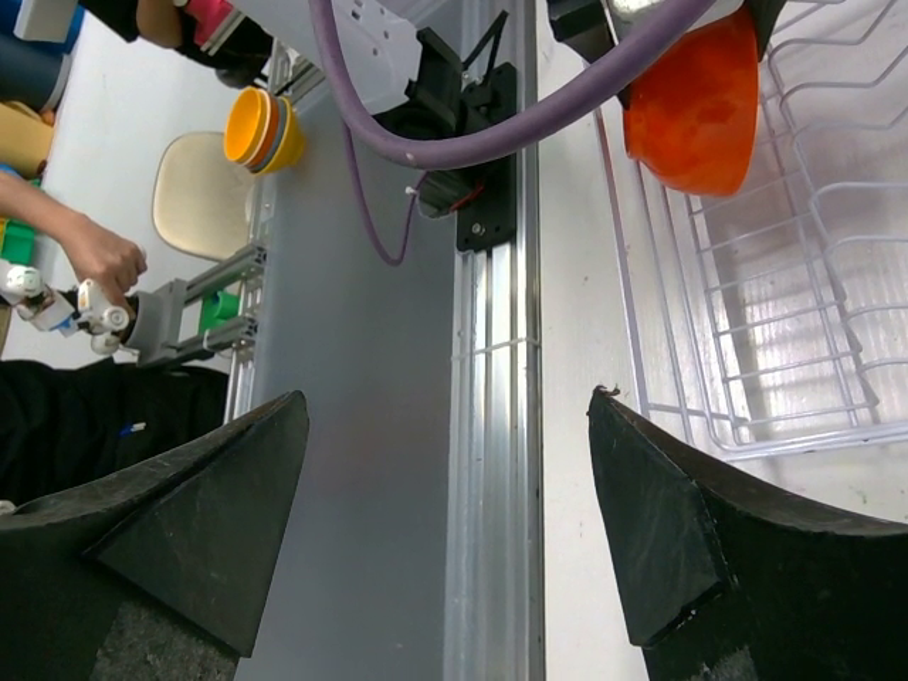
Viewed in portrait after an anticlockwise quarter-turn, does the orange bowl at (691,112) lie toward the bottom or top?
=> top
In a left-to-right mirrored copy of this picture, which half holds the part of the dish rack at (763,294): right or left?
=> left
